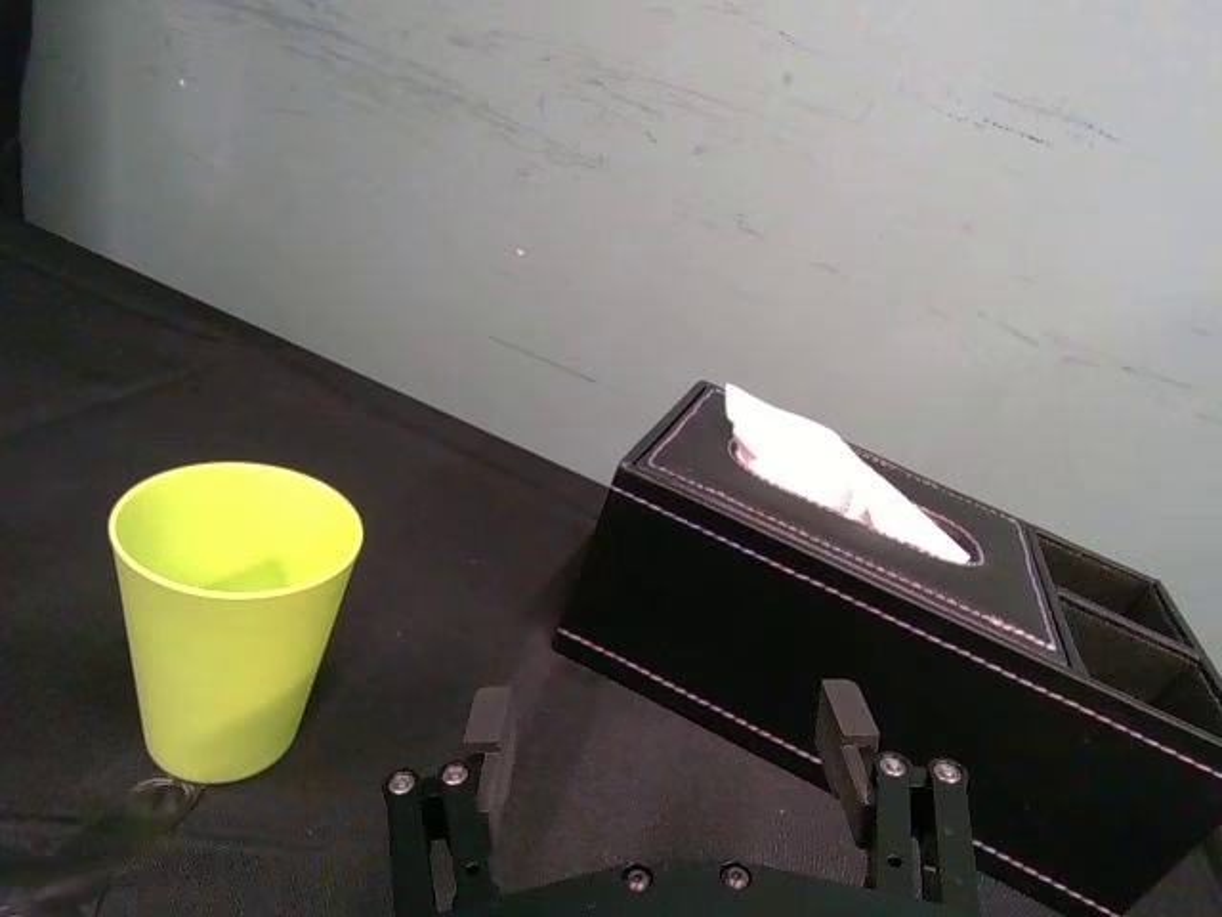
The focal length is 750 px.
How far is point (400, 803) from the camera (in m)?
0.147
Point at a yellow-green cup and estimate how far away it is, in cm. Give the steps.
Position in the image: (235, 553)
Endpoints: (224, 463), (274, 761)
Apparent span = √((274 − 224)² + (761 − 463)²) = 302 px
Physical span ≈ 9.4 cm
Depth = focal length × physical span ÷ apparent span = 750 × 9.4 ÷ 302 = 23.3 cm
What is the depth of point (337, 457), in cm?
39.5
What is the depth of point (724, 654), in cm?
29.4
